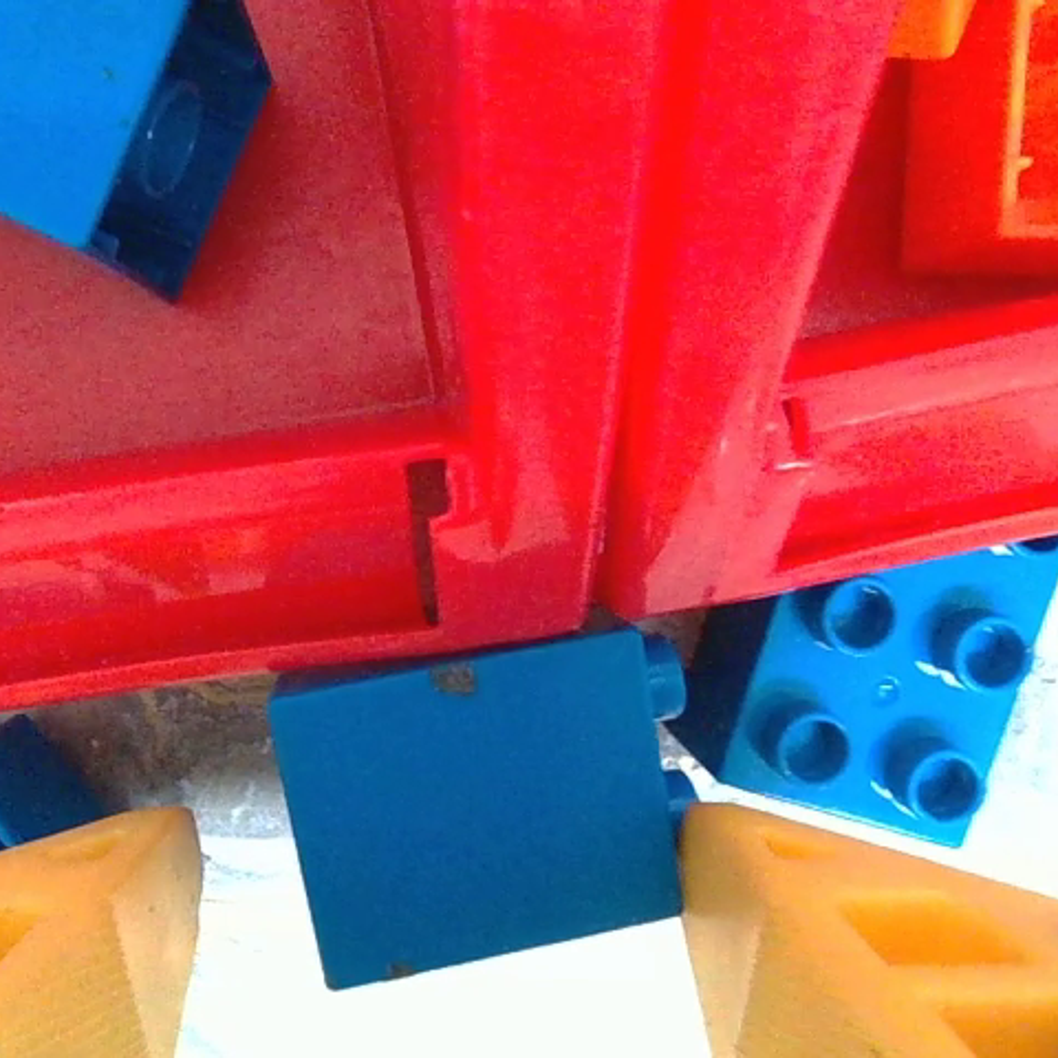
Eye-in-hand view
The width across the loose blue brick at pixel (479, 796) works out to 3.8cm.
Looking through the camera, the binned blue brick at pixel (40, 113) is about 8.0cm away.
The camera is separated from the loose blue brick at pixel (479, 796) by 8.8cm.
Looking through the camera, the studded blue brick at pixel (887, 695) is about 9.9cm away.
